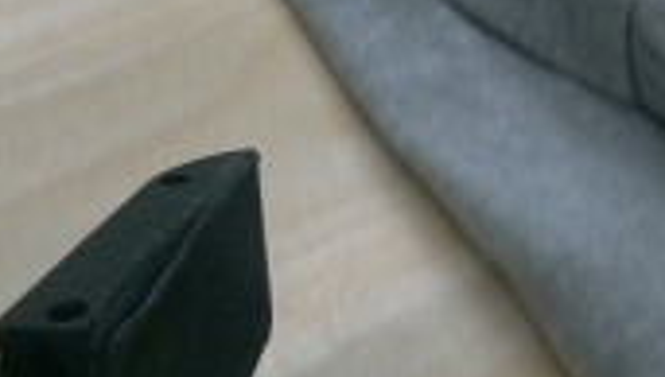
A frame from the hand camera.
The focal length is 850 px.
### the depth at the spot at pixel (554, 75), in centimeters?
16.7 centimeters

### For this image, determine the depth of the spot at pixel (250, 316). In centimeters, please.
10.1 centimeters

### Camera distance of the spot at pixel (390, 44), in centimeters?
17.0 centimeters

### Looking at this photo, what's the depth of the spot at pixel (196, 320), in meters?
0.085 meters

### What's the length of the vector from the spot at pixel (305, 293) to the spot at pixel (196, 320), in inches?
2.5 inches

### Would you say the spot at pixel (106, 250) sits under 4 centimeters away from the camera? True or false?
False

